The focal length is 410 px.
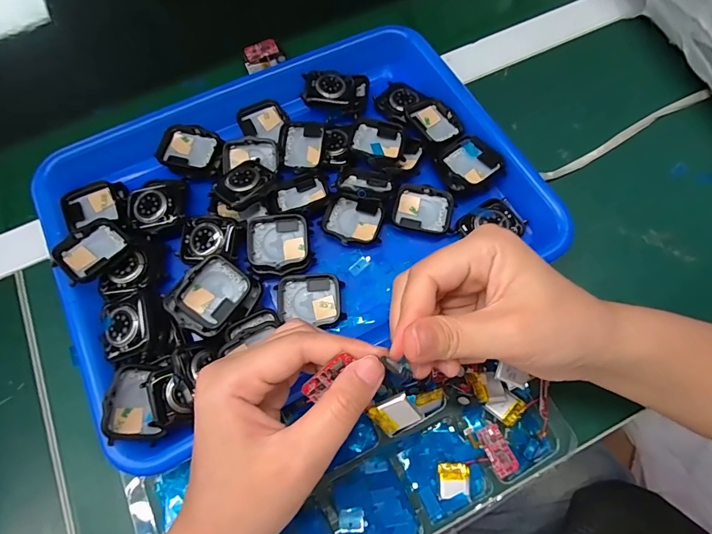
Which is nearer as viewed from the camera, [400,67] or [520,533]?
[400,67]

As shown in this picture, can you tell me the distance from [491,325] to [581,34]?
14.44 inches

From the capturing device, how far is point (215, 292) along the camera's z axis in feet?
0.894

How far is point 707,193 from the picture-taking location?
343 mm

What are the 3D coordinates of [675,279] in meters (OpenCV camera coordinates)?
(0.285, 0.011, 0.368)

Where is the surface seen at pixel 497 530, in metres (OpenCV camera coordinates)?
(0.141, 0.262, 0.410)

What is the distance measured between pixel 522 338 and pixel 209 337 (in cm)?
18.5

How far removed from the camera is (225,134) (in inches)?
12.97

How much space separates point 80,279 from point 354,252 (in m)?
0.181

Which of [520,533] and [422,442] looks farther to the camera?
[520,533]

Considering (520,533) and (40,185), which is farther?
(520,533)

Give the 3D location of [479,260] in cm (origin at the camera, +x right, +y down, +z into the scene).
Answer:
(5.8, -0.3, 19.5)

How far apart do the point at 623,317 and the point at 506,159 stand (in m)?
0.147

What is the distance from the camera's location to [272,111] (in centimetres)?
34.3

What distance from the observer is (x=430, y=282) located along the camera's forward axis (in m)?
0.191

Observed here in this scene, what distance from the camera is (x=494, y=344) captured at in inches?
7.06

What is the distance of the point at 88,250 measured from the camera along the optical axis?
0.913 feet

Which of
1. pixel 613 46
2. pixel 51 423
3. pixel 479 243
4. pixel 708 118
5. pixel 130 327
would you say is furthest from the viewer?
pixel 613 46

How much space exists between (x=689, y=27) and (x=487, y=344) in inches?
14.30

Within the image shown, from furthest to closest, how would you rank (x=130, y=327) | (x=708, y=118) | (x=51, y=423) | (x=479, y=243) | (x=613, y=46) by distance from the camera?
(x=613, y=46)
(x=708, y=118)
(x=51, y=423)
(x=130, y=327)
(x=479, y=243)

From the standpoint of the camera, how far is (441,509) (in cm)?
25.1

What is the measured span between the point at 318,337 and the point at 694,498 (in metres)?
0.648

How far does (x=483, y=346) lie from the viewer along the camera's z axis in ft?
0.590
